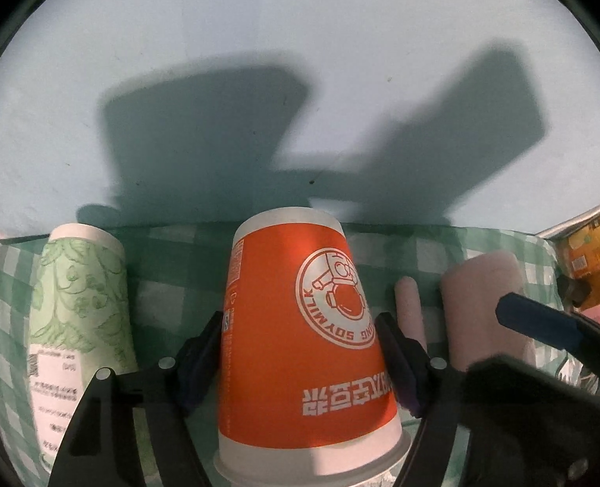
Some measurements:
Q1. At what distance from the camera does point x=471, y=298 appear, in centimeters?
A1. approx. 12.0 cm

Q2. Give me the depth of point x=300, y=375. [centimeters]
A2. approx. 6.5 cm

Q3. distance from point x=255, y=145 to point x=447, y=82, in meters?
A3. approx. 0.094 m

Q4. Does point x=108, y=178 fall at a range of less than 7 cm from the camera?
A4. no

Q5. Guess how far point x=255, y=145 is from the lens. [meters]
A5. approx. 0.108 m

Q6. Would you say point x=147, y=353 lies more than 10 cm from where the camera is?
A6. yes

